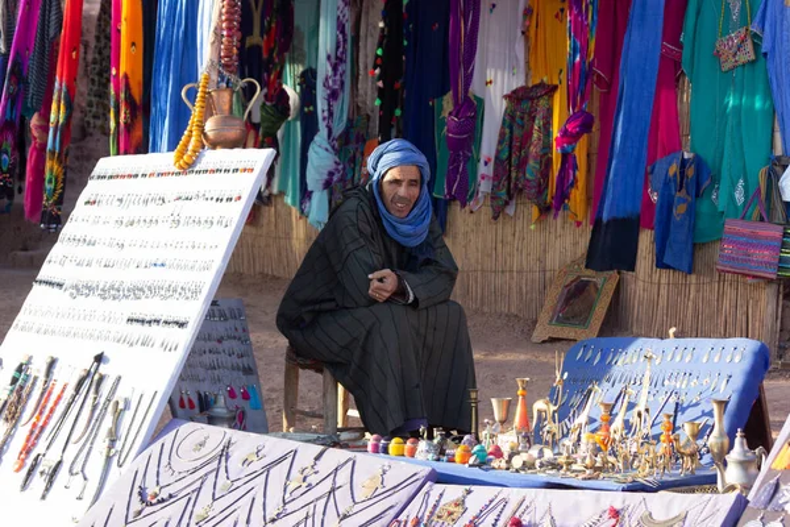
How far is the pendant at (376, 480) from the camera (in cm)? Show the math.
Opposite edges: (360, 491), (388, 468)
True size ≈ 10.2 cm
Size in the image = √((388 − 360)² + (491 − 468)²) = 36 px
Focal length ≈ 2230 px
Depth = focal length × true size ÷ size in the image = 2230 × 10.2 ÷ 36 = 631.8 cm
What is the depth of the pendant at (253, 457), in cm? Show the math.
Opposite edges: (238, 461), (265, 447)
True size ≈ 9.2 cm
Size in the image = √((265 − 238)² + (461 − 447)²) = 30 px
Depth = focal length × true size ÷ size in the image = 2230 × 9.2 ÷ 30 = 683.9 cm
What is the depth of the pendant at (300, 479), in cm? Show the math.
Opposite edges: (314, 461), (288, 494)
True size ≈ 11.9 cm
Size in the image = √((314 − 288)² + (494 − 461)²) = 42 px
Depth = focal length × true size ÷ size in the image = 2230 × 11.9 ÷ 42 = 631.8 cm
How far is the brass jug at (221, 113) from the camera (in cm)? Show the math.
Opposite edges: (181, 92), (261, 92)
True size ≈ 29.9 cm
Size in the image = 261 − 181 = 80 px
Depth = focal length × true size ÷ size in the image = 2230 × 29.9 ÷ 80 = 833.5 cm
